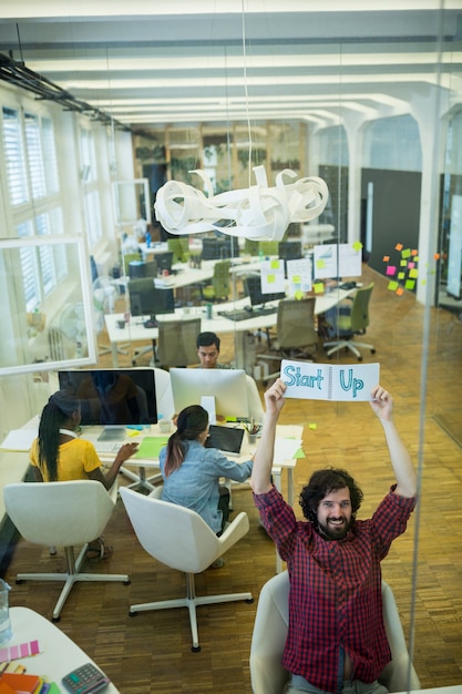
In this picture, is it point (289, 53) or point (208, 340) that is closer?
point (208, 340)

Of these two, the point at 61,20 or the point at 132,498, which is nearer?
the point at 132,498

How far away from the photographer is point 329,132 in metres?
6.12

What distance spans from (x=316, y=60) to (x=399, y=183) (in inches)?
52.9

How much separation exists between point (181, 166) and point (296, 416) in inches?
99.0

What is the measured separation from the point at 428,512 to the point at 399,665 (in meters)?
2.25

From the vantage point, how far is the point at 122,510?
478cm

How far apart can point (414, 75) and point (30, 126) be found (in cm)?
323

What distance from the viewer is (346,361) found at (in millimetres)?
6801

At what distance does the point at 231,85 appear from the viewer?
5879mm

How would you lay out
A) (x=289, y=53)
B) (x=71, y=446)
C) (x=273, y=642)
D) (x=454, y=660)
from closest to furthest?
1. (x=273, y=642)
2. (x=454, y=660)
3. (x=71, y=446)
4. (x=289, y=53)

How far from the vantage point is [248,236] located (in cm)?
331

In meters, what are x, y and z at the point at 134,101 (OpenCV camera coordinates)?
(-0.84, -2.14, 5.98)

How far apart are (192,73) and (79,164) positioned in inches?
48.9

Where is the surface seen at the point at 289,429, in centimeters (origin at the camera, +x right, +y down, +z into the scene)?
(37, 52, 429)

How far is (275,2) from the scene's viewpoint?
4699 mm

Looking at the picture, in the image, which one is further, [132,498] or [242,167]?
[242,167]

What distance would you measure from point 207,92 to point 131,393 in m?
3.07

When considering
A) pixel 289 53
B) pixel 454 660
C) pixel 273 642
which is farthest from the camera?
pixel 289 53

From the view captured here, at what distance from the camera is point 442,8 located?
2.35 meters

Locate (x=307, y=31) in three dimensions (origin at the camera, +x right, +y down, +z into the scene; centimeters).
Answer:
(62, -254, 553)

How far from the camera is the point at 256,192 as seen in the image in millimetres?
3176

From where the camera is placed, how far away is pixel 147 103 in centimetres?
600
